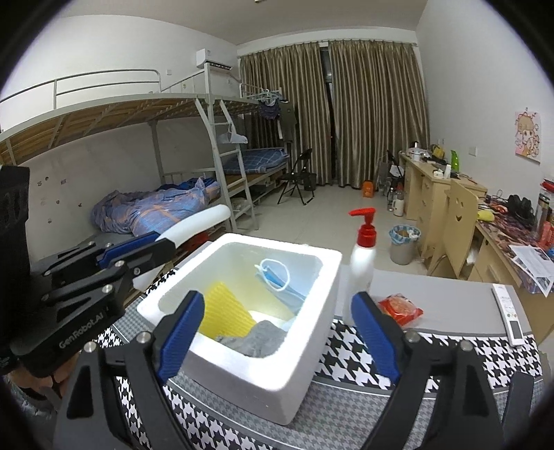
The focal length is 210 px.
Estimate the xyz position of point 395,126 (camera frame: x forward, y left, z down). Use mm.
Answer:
(2754, -1933, -1804)

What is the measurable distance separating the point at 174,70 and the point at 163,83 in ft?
1.058

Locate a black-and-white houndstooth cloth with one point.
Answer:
(496, 359)

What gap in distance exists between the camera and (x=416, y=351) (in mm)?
63

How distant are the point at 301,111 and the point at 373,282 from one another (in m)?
3.657

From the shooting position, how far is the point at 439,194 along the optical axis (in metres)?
1.256

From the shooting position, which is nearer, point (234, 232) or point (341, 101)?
point (234, 232)

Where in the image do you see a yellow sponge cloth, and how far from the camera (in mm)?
(224, 312), 275 mm

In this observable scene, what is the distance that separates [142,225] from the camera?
4.009 feet

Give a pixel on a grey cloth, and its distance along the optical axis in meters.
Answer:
(259, 339), 0.227 meters

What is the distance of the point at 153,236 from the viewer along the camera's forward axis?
0.510 ft

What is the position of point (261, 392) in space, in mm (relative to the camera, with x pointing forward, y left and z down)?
(120, 11, 110)

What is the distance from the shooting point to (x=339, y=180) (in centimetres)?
359.7

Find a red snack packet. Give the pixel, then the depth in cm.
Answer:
(399, 308), 31.3 cm

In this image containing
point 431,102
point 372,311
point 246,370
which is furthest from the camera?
point 431,102

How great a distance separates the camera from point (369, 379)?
0.233 meters

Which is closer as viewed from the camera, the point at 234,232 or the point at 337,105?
the point at 234,232

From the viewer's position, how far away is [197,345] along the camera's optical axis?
14.5cm

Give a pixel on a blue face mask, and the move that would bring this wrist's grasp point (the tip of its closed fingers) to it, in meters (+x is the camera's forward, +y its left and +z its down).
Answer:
(277, 277), offset (0.138, 0.000, 0.016)

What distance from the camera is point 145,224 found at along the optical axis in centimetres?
122.2

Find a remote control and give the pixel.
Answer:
(509, 312)

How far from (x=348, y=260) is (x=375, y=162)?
7.669ft

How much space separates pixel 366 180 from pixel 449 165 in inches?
87.30
